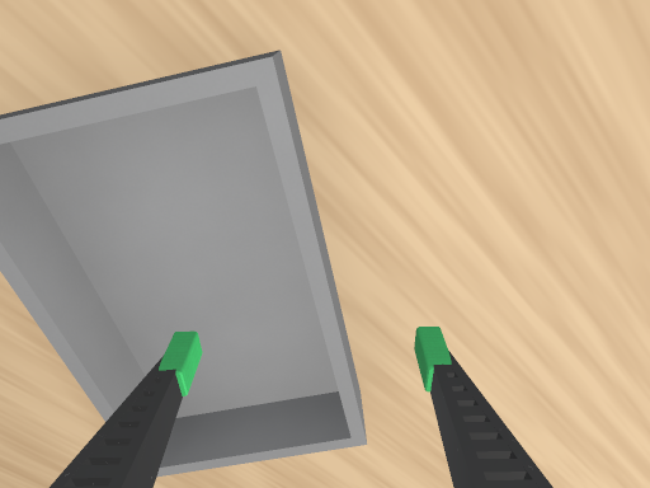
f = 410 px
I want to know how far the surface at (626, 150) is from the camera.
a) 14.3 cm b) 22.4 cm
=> a)
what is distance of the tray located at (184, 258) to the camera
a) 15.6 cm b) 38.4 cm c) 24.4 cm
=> a)
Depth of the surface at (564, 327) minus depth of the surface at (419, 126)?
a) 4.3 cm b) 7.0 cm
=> a)
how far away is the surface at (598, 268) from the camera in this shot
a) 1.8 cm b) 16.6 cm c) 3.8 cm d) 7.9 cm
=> b)
